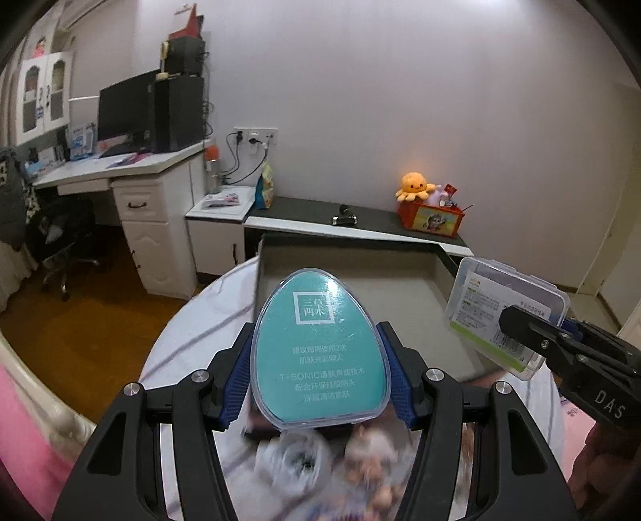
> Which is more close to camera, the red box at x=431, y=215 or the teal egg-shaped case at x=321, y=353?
the teal egg-shaped case
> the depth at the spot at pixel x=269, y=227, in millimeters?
1085mm
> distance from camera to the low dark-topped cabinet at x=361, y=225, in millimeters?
1190mm
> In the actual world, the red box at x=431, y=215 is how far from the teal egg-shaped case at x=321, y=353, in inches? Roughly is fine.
50in
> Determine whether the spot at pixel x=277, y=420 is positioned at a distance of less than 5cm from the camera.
no
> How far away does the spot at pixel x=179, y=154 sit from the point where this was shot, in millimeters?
875mm
